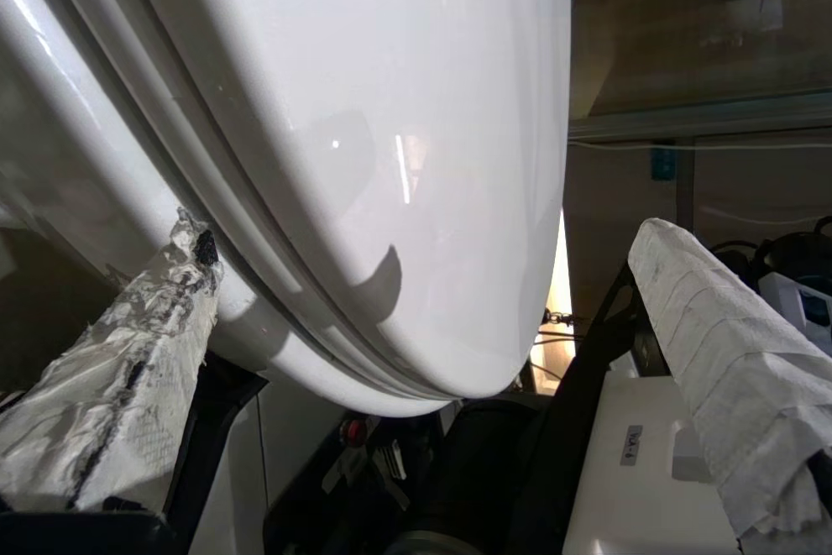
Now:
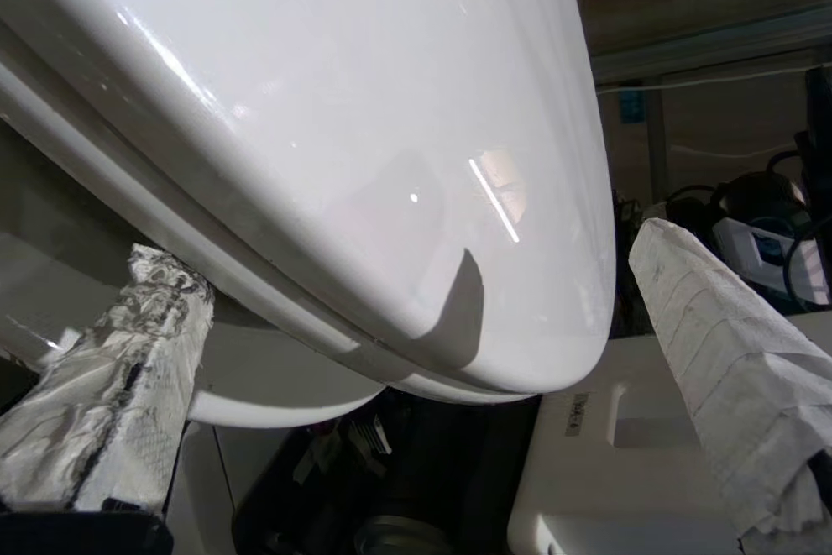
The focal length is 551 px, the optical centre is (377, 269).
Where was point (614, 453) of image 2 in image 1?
[673, 485]
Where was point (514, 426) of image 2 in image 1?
[566, 453]
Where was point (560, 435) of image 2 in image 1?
[615, 464]
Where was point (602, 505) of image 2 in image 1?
[664, 535]
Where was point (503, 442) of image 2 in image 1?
[554, 465]
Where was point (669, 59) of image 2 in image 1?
[704, 122]
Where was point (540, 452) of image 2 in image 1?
[595, 479]
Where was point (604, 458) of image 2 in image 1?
[664, 489]
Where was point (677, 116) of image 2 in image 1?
[707, 177]
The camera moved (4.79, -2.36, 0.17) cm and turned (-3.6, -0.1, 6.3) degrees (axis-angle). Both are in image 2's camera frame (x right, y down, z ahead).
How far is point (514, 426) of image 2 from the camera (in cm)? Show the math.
Match in image 1: (566, 453)
Lens distortion: small
Without the rotation = (566, 453) rotated by (3.6, 0.1, -6.3) degrees = (581, 394)
Disparity in x = 581 - 514 = 67 px
Pixels from centre = 581 - 377 = 204 px
Depth = (focal length · move right - pixels from centre · move ahead) / disparity = (551 · 4.79 - 204 · 0.17) / 67 = (2639.29 - 34.68) / 67 = 2604.61 / 67 = 38.9 cm
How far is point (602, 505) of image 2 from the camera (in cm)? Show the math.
Match in image 1: (664, 535)
Lens distortion: small
Without the rotation = (664, 535) rotated by (3.6, 0.1, -6.3) degrees = (683, 462)
Disparity in x = 683 - 602 = 81 px
Pixels from centre = 683 - 377 = 306 px
Depth = (focal length · move right - pixels from centre · move ahead) / disparity = (551 · 4.79 - 306 · 0.17) / 81 = (2639.29 - 52.02) / 81 = 2587.27 / 81 = 31.9 cm
